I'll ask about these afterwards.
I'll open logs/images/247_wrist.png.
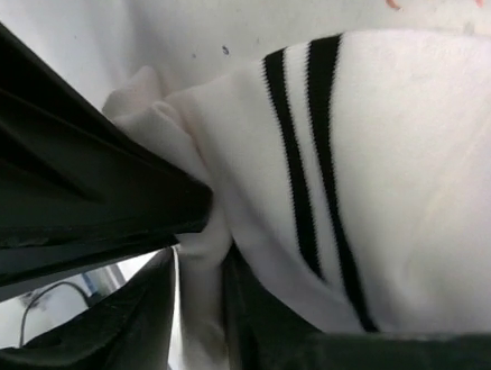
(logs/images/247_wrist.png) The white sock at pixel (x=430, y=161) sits 0.081 m from the camera.
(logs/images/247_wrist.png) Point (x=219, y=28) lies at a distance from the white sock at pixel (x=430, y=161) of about 0.056 m.
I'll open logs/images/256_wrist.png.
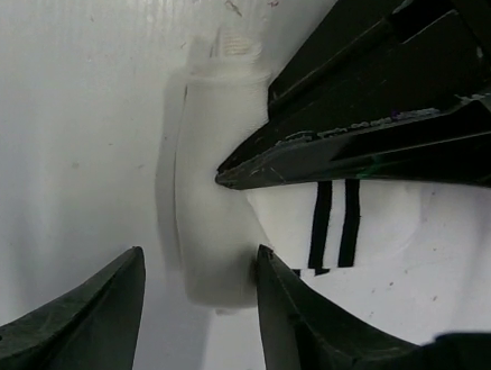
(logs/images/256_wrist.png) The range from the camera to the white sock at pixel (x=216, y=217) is 0.157 m.
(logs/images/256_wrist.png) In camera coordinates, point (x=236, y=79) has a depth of 0.152 m.
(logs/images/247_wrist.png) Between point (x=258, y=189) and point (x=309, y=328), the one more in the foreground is point (x=309, y=328).
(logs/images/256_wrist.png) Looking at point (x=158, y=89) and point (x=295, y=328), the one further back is point (x=158, y=89).
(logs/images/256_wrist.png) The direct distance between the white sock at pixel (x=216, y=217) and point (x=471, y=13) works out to 0.095 m.
